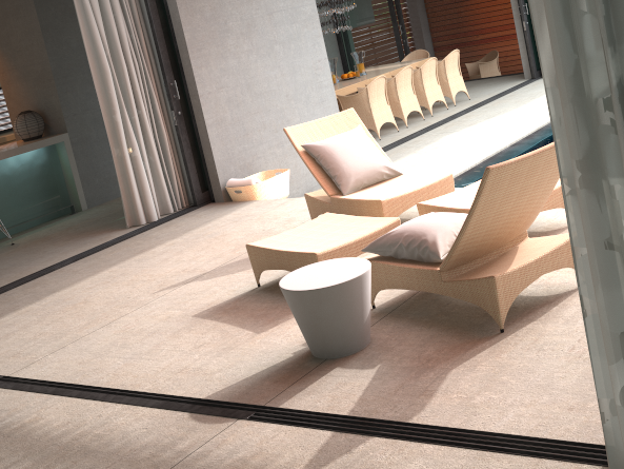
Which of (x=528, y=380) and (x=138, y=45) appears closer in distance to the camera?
(x=528, y=380)

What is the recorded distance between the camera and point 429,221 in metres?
5.02

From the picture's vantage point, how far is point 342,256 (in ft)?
18.6

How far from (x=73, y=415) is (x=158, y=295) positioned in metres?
1.92

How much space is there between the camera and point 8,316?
6914 mm

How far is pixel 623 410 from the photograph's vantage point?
2678mm

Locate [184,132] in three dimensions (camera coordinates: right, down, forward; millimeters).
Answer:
(-1267, -1019, 9256)

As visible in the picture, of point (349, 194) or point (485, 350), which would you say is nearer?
point (485, 350)

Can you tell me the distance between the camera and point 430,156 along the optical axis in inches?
432

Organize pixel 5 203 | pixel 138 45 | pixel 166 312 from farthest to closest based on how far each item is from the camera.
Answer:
pixel 5 203 → pixel 138 45 → pixel 166 312

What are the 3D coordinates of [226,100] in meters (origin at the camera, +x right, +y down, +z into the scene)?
(-0.87, -1.36, 9.43)

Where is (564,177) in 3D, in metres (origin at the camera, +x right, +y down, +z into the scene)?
(0.73, -0.16, 2.67)

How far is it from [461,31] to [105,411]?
59.2ft

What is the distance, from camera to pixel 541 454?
3325mm

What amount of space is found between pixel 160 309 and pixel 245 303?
0.65 m

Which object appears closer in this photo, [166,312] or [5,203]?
[166,312]

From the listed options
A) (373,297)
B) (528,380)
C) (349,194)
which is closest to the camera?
(528,380)

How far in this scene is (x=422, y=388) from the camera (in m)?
4.11

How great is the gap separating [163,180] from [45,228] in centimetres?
173

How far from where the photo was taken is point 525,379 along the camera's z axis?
156 inches

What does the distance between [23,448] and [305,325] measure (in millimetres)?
1414

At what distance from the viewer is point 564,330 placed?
4.36 m

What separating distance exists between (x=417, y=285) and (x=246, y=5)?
5640 millimetres
